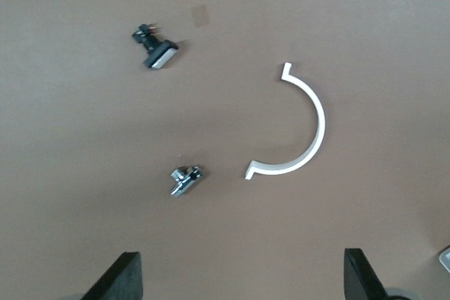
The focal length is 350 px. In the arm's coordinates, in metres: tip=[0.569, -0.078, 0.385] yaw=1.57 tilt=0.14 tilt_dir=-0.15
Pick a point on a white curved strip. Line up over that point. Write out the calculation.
White curved strip: pixel (256, 168)
Going straight down, the gripper lands at: (264, 112)
Gap right in the image ≈ -0.014 m
Gap up in the image ≈ -0.088 m
Image right, in the arm's axes = (cos(yaw), sin(yaw)) = (cos(1.57), sin(1.57)) = (0.001, 1.000)
Image up, in the arm's axes = (-sin(yaw), cos(yaw)) = (-1.000, 0.001)
Move = gap right × image right + gap up × image up = -0.014 × (0.001, 1.000) + (-0.088) × (-1.000, 0.001) = (0.088, -0.014) m
New position = tip + move = (0.569, -0.078) + (0.088, -0.014) = (0.657, -0.092) m
Length of the move = √(0.088² + (-0.014)²) = 0.089 m
Already lined up (within 0.02 m)? 0.089 ≥ 0.02, so no
